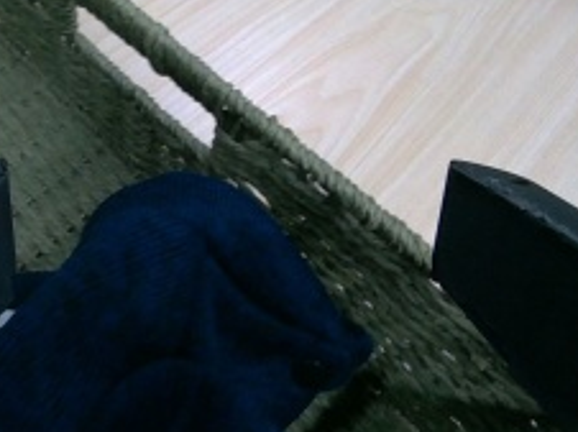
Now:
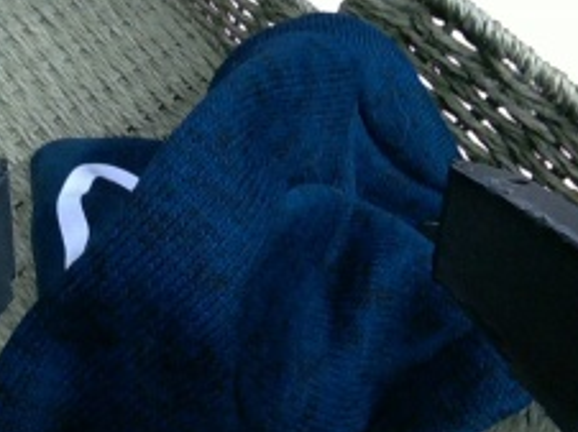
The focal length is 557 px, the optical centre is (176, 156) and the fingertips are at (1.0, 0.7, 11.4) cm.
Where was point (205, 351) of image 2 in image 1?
out of view
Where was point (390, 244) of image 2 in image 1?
[222, 429]
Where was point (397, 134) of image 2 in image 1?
[259, 283]
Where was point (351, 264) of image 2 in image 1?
out of view
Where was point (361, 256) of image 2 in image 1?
out of view
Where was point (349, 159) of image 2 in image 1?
[206, 318]
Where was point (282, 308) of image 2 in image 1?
out of view
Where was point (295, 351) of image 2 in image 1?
out of view
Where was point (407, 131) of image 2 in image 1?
[268, 281]
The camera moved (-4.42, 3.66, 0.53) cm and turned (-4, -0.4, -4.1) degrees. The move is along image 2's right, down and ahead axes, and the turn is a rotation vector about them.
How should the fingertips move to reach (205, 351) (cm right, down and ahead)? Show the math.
Same point in image 1: out of view, so can't triangulate
Estimated depth ≈ 12.6 cm
Right of the camera = (x - centre x) · depth / focal length = (205 - 176) · 12.6 / 557 = 0.7 cm
Down from the camera = (y - centre y) · depth / focal length = (351 - 156) · 12.6 / 557 = 4.4 cm
From the fingertips = (right, down, depth) - fingertips = (0.7, 4.4, 12.6) - (1.0, 0.7, 11.4) = (-0.3, 3.7, 1.2) cm
Would closing now pinch that exact spot? no
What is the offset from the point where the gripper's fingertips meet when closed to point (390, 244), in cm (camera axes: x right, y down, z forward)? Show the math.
Same point in image 1: (222, 429)
Lens distortion: small
Without the rotation = (222, 429) rotated by (4, 0.4, 4.1) degrees = (207, 385)
Shift in x = 207 - 390 = -183 px
Pixels from centre = 207 - 176 = 31 px
Depth = (focal length · move right - pixels from centre · move ahead) / shift = (557 · (-4.42) - 31 · 0.53) / (-183) = (-2461.94 - 16.43) / (-183) = -2478.37 / (-183) = 13.5 cm
Right of the camera = (x - centre x) · depth / focal length = (390 - 176) · 13.5 / 557 = 5.2 cm
Down from the camera = (y - centre y) · depth / focal length = (244 - 156) · 13.5 / 557 = 2.1 cm
From the fingertips = (right, down, depth) - fingertips = (5.2, 2.1, 13.5) - (1.0, 0.7, 11.4) = (4.2, 1.4, 2.1) cm
Would closing now pinch that exact spot? no
